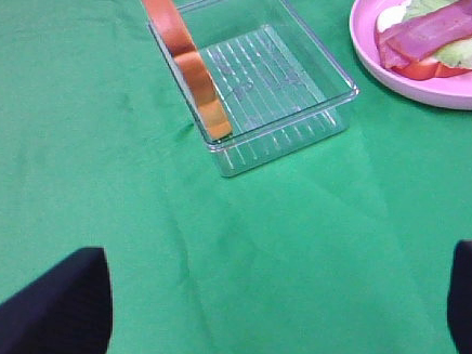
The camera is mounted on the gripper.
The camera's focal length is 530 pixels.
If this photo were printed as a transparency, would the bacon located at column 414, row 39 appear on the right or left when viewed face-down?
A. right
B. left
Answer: B. left
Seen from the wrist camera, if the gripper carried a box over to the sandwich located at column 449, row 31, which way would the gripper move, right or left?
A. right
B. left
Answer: A. right
